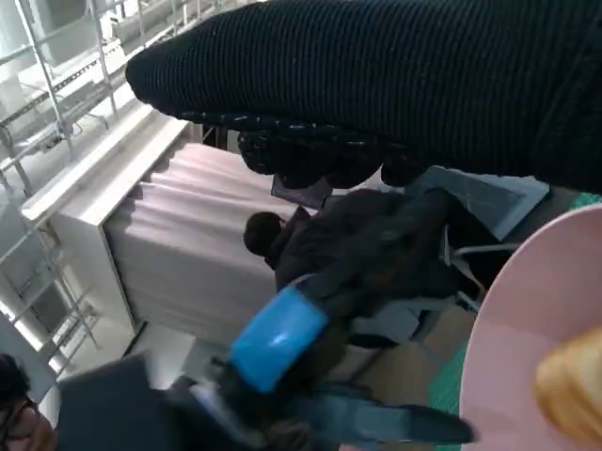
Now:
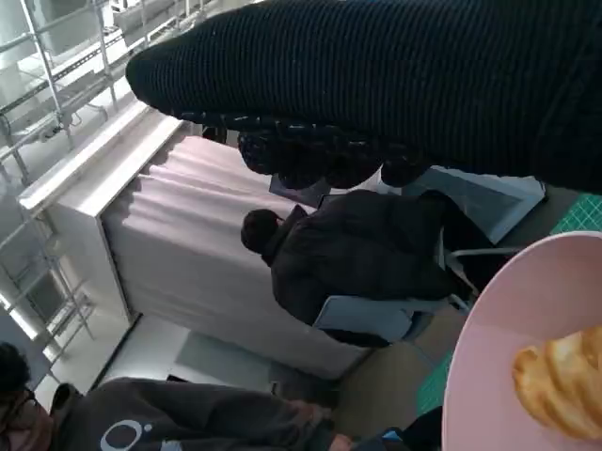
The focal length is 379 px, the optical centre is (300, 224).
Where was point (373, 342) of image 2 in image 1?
[381, 343]
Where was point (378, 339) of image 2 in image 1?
[385, 340]
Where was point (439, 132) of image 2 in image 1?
on the gripper
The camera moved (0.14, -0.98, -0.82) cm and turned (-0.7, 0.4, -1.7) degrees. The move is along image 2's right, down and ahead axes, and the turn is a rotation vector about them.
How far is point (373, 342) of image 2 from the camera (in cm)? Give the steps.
Same point in image 1: (381, 343)
Lens distortion: small
Corrected for the turn = (381, 343) rotated by (0.7, -0.4, 1.7) degrees = (374, 340)
Parallax in y = 340 - 342 = -2 px, too small to triangulate
Estimated depth ~ 130.4 cm
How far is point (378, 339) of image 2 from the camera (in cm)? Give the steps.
Same point in image 1: (385, 340)
Lens distortion: small
Corrected for the turn = (385, 340) rotated by (0.7, -0.4, 1.7) degrees = (379, 337)
Parallax in y = 337 - 339 = -2 px, too small to triangulate
Estimated depth ~ 128.5 cm
